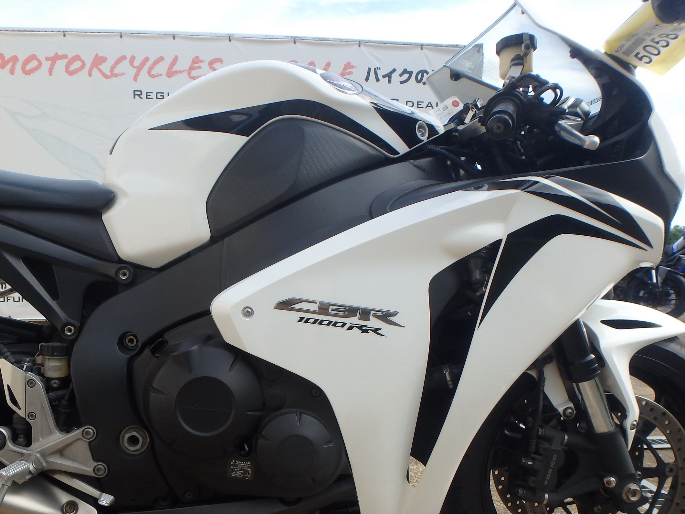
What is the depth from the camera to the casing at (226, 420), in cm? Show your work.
Edges: (137, 406), (331, 406)
Physical span parallel to the image plane ≈ 29.7 cm
Span in the image = 331 − 137 = 194 px
Focal length ≈ 550 px
Depth = focal length × physical span / span in the image = 550 × 29.7 / 194 = 84.2 cm
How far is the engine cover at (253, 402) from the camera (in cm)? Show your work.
Edges: (137, 407), (331, 407)
Physical span parallel to the image plane ≈ 29.7 cm
Span in the image = 331 − 137 = 194 px
Depth = focal length × physical span / span in the image = 550 × 29.7 / 194 = 84.2 cm
